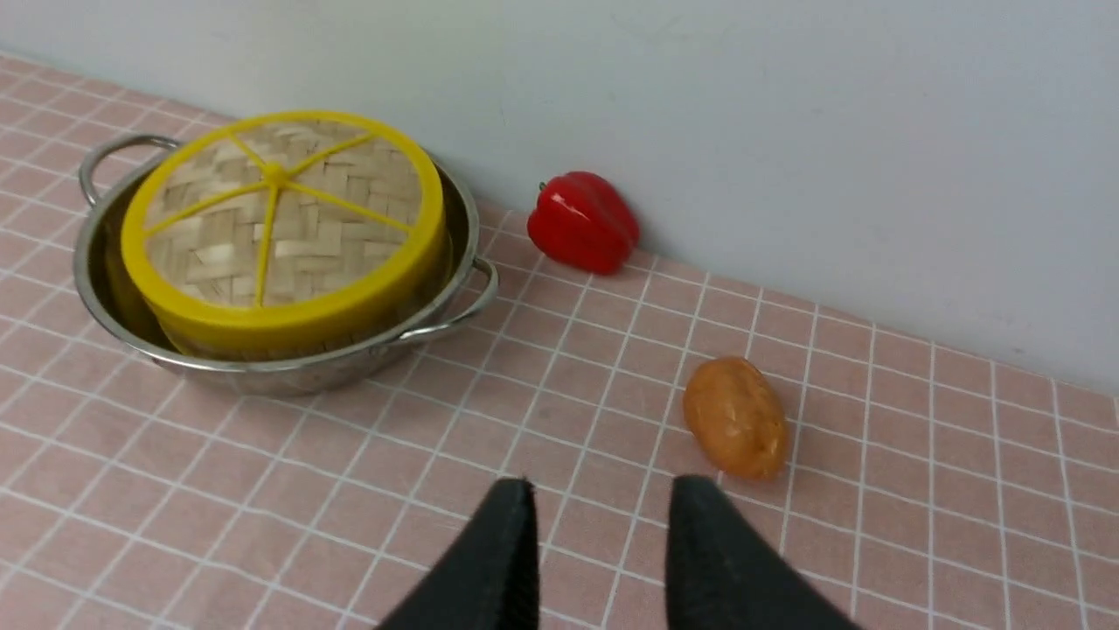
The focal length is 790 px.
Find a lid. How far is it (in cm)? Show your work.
Location: (285, 215)
Opposite edges: (125, 263), (437, 174)
Size in pixels = √((437 − 125)² + (263 − 174)²) = 324 px
Physical size ≈ 22.0 cm
Depth = focal length × physical size / size in pixels = 790 × 22.0 / 324 = 53.6 cm
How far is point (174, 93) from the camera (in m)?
0.79
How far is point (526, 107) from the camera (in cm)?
65.7
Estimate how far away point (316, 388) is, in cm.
55.4
